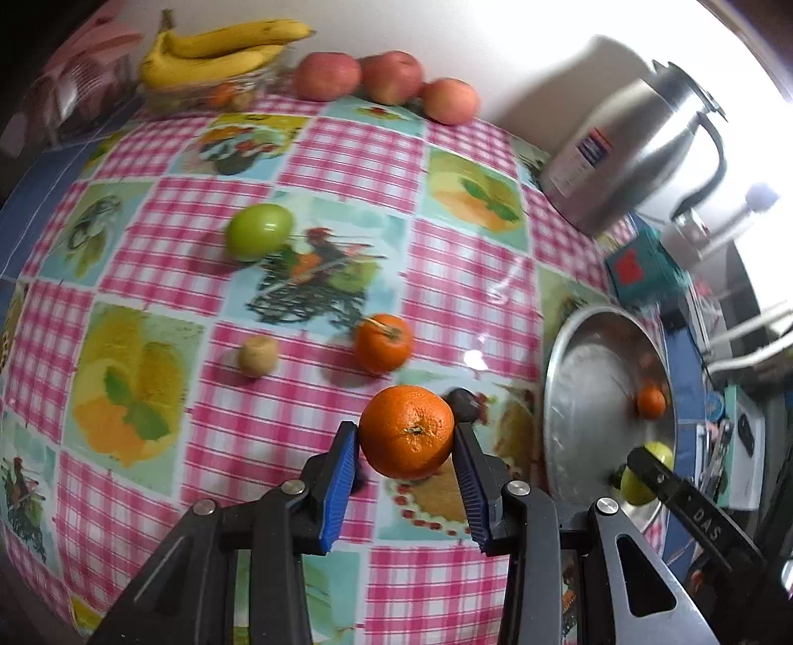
[request] width check, the orange at (x=406, y=428) vs 60 millimetres: is it wider
Yes or no?
[reply] No
[request] what is distance of the green apple at (x=260, y=229) to the camera
Roughly is fine. Write numbers in words.
[reply] One hundred sixty-seven millimetres
